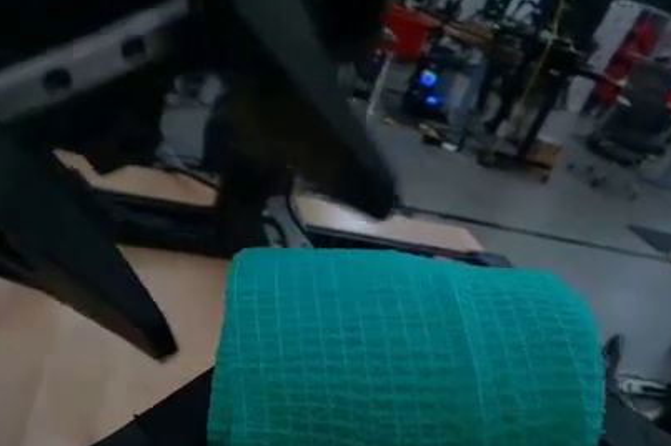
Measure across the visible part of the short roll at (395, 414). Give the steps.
Real size ≈ 5.2 cm
Edges: (207, 414), (603, 414)
Size in the image = 603 - 207 = 396 px
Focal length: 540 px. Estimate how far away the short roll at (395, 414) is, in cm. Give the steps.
Depth = focal length · real size / size in the image = 540 · 5.2 / 396 = 7.1 cm
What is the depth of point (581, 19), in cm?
405.7
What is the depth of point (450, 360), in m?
0.072
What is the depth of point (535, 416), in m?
0.069
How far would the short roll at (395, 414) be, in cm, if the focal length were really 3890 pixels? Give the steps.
Depth = focal length · real size / size in the image = 3890 · 5.2 / 396 = 51.1 cm
